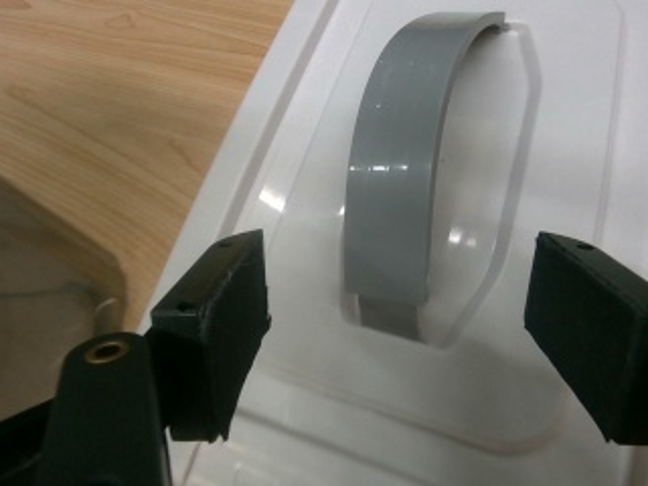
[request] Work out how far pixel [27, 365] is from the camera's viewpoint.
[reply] 172mm.
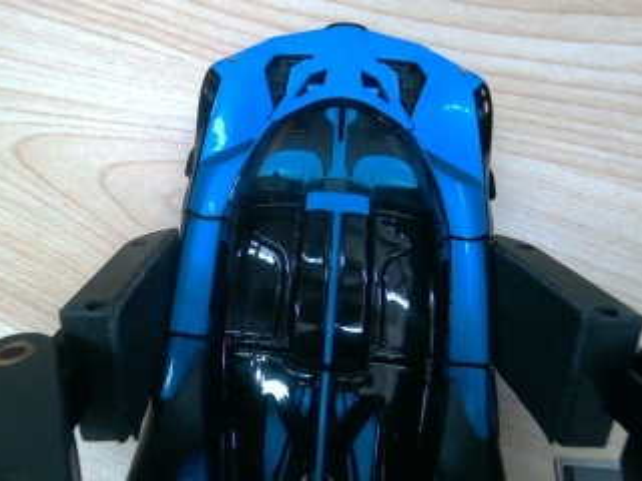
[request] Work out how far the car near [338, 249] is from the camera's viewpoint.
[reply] 80mm.
